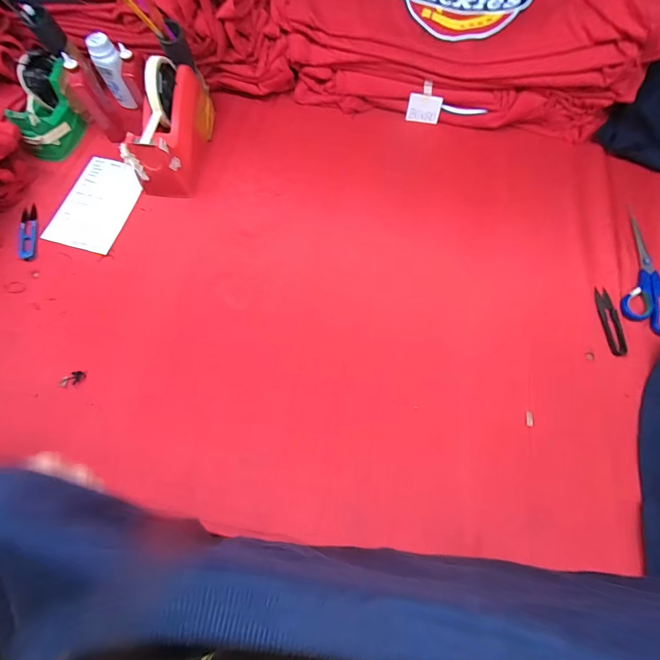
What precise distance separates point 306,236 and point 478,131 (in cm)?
35.5

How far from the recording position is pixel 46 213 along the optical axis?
21.77 inches

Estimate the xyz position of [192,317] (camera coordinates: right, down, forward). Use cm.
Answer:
(-19.2, -1.8, 48.7)

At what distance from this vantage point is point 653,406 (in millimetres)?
434

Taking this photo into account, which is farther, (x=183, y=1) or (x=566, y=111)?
(x=566, y=111)

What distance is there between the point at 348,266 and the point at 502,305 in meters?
0.232

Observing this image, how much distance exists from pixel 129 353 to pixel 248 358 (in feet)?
0.520

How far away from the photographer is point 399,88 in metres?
0.578

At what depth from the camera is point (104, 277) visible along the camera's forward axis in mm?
501

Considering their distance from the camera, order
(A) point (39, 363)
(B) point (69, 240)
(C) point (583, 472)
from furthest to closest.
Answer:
(B) point (69, 240), (A) point (39, 363), (C) point (583, 472)

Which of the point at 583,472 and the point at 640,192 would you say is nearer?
the point at 583,472

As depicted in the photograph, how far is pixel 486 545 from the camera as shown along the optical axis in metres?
0.385

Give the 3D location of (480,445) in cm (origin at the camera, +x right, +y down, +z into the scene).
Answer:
(18.7, 14.3, 43.3)

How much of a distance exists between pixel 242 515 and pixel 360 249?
1.316 feet

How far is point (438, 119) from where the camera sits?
1.975 ft

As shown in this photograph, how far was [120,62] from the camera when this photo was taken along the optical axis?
570 mm

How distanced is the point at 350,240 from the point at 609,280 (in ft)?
1.241

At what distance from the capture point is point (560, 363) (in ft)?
1.522

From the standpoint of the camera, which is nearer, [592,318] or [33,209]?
[592,318]

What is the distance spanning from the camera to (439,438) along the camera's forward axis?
1.435ft

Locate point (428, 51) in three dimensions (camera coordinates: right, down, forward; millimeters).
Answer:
(152, -432, 541)

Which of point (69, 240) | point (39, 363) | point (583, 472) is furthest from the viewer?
point (69, 240)

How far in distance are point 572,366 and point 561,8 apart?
50.3 cm
